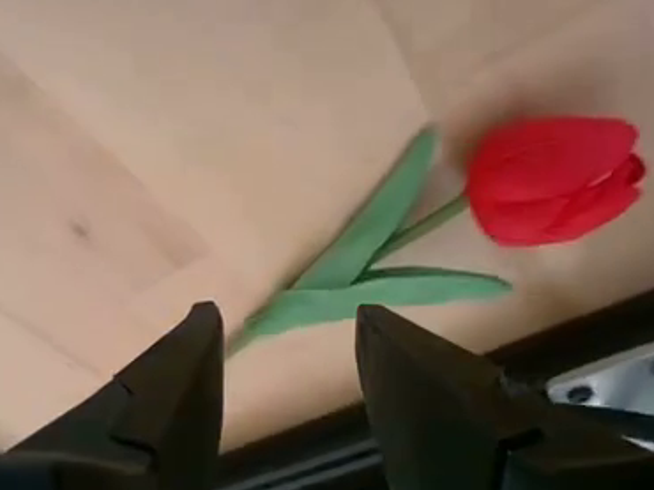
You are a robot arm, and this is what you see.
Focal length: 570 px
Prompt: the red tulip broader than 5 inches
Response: no

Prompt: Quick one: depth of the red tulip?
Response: around 6.5 inches

